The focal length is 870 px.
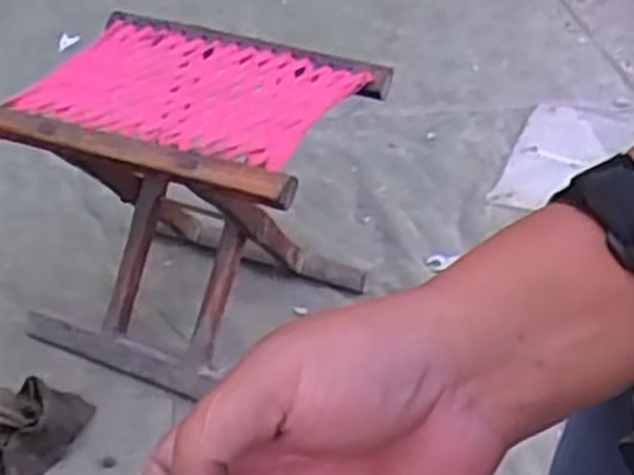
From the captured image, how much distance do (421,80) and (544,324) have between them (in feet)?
3.967

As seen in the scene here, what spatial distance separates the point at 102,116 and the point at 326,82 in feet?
0.694

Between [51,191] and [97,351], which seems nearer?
[97,351]

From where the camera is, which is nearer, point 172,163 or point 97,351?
point 172,163

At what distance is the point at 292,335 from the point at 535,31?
1.352 meters

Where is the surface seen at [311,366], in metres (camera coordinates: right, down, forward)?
(-0.002, 0.041, 0.274)

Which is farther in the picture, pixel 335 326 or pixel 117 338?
pixel 117 338

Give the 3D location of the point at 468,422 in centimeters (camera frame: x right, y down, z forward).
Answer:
(4.9, 6.0, 28.7)

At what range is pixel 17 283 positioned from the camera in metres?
1.064

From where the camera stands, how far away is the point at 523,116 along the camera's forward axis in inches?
52.68

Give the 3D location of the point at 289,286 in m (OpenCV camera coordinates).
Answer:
(-0.034, 0.059, 1.040)

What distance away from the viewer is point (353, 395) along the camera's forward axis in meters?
0.275

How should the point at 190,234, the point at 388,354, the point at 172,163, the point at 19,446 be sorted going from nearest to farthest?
the point at 388,354 → the point at 172,163 → the point at 19,446 → the point at 190,234

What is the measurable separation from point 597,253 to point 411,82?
1.187 meters

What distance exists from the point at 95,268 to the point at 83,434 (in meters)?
0.301

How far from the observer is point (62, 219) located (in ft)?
3.907

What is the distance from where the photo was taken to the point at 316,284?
1044 mm

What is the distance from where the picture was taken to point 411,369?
27.7cm

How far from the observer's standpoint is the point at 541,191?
3.942ft

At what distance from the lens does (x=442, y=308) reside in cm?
29.1

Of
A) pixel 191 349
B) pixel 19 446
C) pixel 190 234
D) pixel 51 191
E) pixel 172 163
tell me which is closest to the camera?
pixel 172 163

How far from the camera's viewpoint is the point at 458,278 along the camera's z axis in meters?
0.303

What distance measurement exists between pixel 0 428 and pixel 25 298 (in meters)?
0.261
